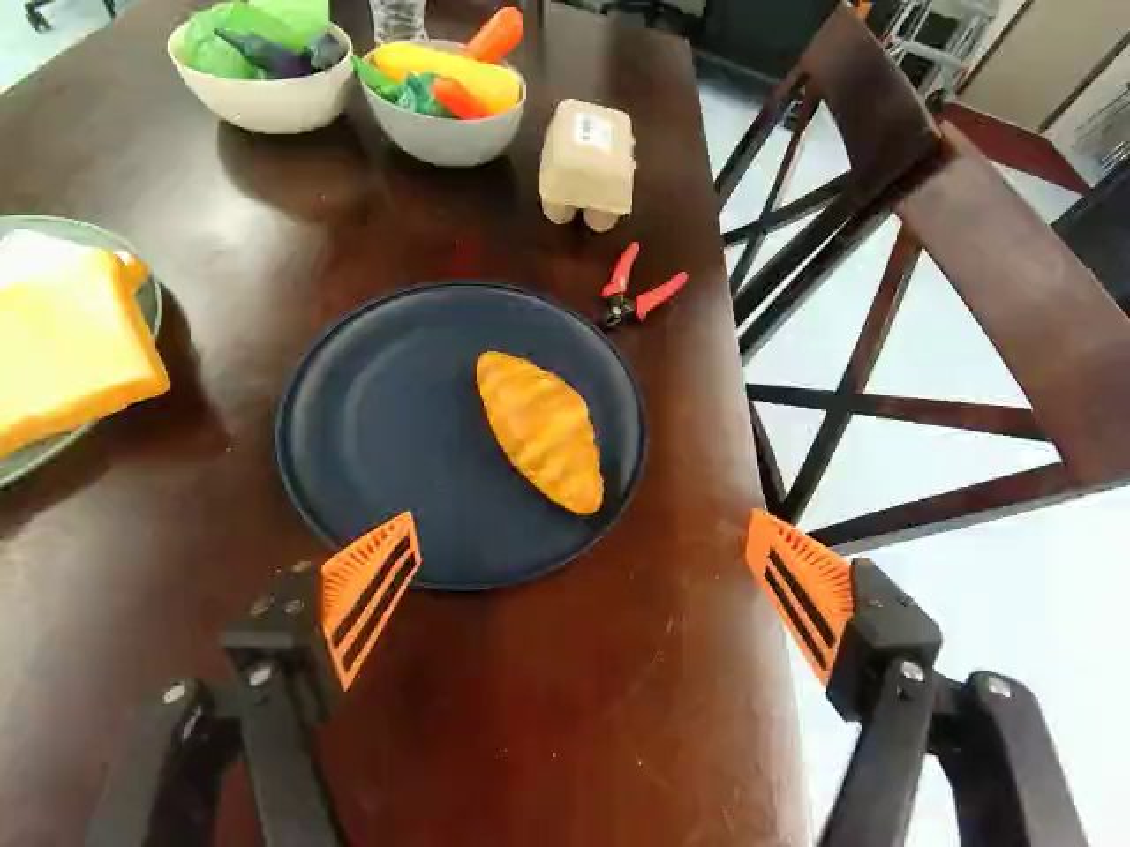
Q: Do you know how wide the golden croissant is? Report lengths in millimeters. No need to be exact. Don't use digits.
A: Sixty-six millimetres.
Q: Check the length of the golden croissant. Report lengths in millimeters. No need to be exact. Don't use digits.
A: One hundred twenty millimetres.
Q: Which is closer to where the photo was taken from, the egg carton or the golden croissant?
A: The golden croissant.
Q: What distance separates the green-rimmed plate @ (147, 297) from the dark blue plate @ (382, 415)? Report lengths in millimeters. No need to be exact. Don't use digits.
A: One hundred ninety-eight millimetres.
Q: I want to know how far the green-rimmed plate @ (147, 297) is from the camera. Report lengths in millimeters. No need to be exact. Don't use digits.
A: Three hundred six millimetres.
